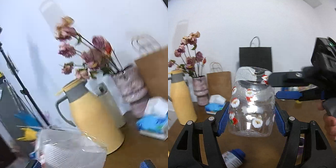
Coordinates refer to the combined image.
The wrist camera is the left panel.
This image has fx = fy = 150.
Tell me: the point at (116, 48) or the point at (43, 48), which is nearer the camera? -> The point at (116, 48), by the look of it.
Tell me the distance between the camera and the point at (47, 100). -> About 1.76 metres from the camera.
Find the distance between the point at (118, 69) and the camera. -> 0.65 metres or so.
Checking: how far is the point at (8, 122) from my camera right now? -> I'd estimate 2.53 metres.
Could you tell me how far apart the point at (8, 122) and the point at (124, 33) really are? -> Best guess: 2.61 metres.
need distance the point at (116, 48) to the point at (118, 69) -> ~0.14 metres
